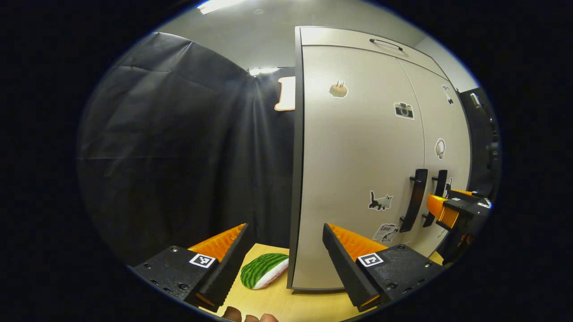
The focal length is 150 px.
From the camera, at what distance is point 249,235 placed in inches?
5.09

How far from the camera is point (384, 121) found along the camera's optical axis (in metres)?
0.208

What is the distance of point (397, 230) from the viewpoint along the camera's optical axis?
20.7cm

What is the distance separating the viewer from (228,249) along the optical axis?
8.3 centimetres

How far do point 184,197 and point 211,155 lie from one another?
27.5 centimetres

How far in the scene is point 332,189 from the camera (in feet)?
0.772

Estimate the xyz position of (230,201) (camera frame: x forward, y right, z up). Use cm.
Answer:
(79.2, -33.8, -26.6)

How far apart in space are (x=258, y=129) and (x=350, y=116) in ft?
2.585

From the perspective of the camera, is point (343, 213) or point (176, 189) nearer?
point (343, 213)

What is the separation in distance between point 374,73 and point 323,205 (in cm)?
32.6

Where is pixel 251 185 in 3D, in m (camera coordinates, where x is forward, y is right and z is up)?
(0.932, -0.237, -0.173)

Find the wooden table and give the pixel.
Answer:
(286,304)

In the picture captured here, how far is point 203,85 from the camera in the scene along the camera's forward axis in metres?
0.514

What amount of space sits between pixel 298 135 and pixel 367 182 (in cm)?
15.4

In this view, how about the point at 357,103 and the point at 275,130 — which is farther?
the point at 275,130

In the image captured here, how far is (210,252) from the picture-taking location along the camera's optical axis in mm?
74

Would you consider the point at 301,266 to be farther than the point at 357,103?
Yes

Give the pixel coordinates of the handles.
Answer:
[417, 199]

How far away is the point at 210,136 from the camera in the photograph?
63.9cm

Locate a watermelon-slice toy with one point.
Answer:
[264, 269]
